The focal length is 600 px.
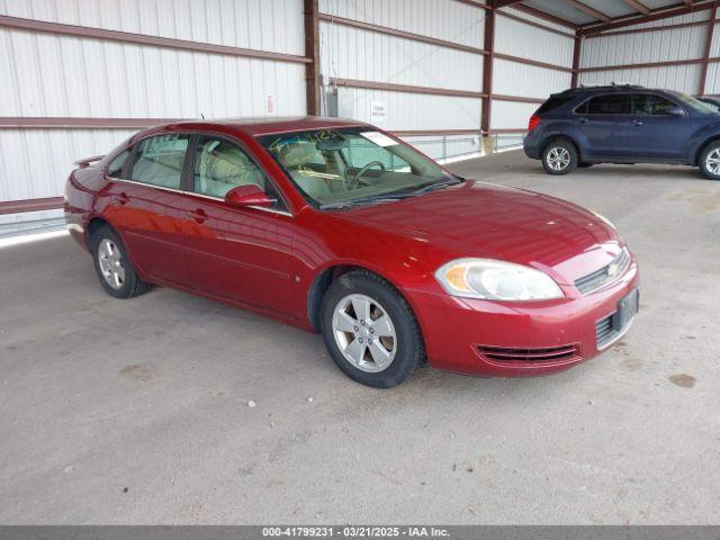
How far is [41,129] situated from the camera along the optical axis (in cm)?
807

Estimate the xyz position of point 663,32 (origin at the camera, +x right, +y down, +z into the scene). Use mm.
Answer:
(11445, -8982, 22547)

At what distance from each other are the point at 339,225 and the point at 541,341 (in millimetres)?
1224

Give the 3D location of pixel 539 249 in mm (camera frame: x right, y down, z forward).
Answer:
(912, -106, 3037)

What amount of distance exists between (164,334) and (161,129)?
5.02 feet

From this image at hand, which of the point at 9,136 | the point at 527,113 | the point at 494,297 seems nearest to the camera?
the point at 494,297

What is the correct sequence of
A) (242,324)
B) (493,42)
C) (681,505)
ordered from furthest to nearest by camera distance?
(493,42) > (242,324) > (681,505)

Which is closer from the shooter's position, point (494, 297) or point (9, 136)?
point (494, 297)

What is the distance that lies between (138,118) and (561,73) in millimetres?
19033

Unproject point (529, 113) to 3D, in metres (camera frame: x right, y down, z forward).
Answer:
(6.09, -5.64, 21.47)

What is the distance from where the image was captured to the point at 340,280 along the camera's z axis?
10.7 ft

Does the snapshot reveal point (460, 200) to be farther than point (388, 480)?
Yes

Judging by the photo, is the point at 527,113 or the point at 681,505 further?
the point at 527,113

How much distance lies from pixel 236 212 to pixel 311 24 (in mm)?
9092

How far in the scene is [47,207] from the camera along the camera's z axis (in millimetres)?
8234

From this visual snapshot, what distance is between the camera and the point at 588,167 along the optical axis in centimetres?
1309

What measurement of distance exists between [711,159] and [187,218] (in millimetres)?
10029

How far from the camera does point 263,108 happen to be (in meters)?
11.2

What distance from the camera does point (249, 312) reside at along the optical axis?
163 inches

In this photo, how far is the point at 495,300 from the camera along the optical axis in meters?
2.83

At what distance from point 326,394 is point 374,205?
1.13m

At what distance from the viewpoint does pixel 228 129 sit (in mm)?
3930

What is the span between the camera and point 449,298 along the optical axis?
2.87 metres
